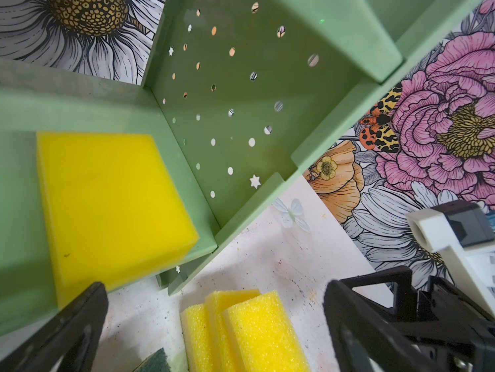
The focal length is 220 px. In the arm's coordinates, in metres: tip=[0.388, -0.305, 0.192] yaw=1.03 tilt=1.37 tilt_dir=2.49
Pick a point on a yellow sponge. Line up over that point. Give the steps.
Yellow sponge: pixel (270, 351)
Going straight down, the gripper lands at: (168, 335)
Gap right in the picture ≈ 0.122 m
Gap up in the picture ≈ 0.017 m, ignoring height (the point only appears below the landing spot because of the viewpoint)
Picture right, in the arm's axes = (cos(yaw), sin(yaw)) = (cos(1.03), sin(1.03)) = (0.515, 0.857)
Picture up, in the arm's axes = (-sin(yaw), cos(yaw)) = (-0.857, 0.515)
Move = gap right × picture right + gap up × picture up = 0.122 × (0.515, 0.857) + 0.017 × (-0.857, 0.515) = (0.048, 0.113) m
Goal = tip + move = (0.388, -0.305) + (0.048, 0.113) = (0.436, -0.192) m
Length of the move = √(0.048² + 0.113²) = 0.123 m
Lined up to begin with (within 0.02 m)? 0.123 ≥ 0.02, so no
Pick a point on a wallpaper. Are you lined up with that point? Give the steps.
Wallpaper: pixel (82, 25)
Going straight down, the gripper lands at: (168, 335)
Gap right in the picture ≈ -0.194 m
Gap up in the picture ≈ 0.357 m
Picture right, in the arm's axes = (cos(yaw), sin(yaw)) = (cos(1.03), sin(1.03)) = (0.515, 0.857)
Picture up, in the arm's axes = (-sin(yaw), cos(yaw)) = (-0.857, 0.515)
Move = gap right × picture right + gap up × picture up = -0.194 × (0.515, 0.857) + 0.357 × (-0.857, 0.515) = (-0.406, 0.018) m
Goal = tip + move = (0.388, -0.305) + (-0.406, 0.018) = (-0.018, -0.287) m
Length of the move = √((-0.406)² + 0.018²) = 0.406 m
Lined up (within 0.02 m)? 0.406 ≥ 0.02, so no
